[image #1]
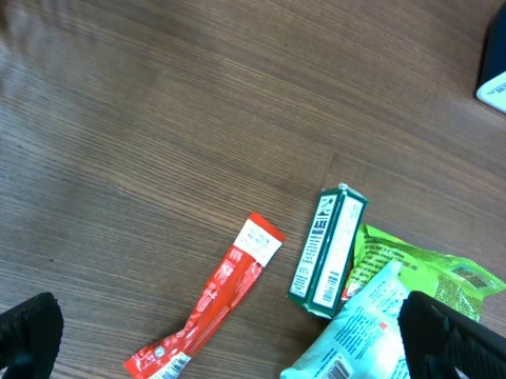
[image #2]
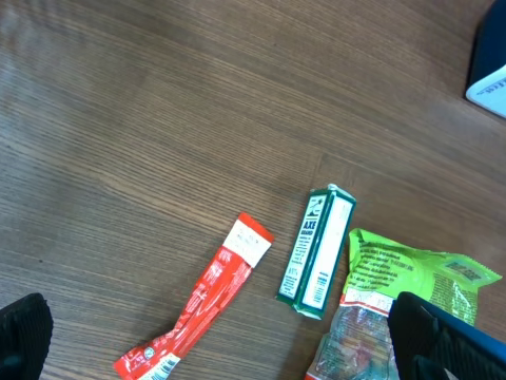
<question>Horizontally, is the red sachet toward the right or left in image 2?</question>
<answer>Left</answer>
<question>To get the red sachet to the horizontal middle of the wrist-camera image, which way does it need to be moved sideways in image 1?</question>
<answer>Right</answer>
